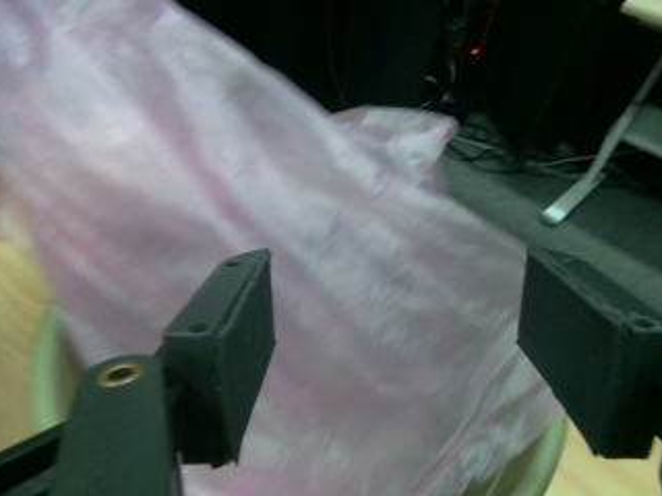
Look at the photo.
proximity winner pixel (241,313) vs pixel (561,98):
pixel (241,313)
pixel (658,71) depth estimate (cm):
140.3
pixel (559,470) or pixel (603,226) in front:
pixel (559,470)
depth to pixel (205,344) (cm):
6.7
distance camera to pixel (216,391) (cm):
6.7
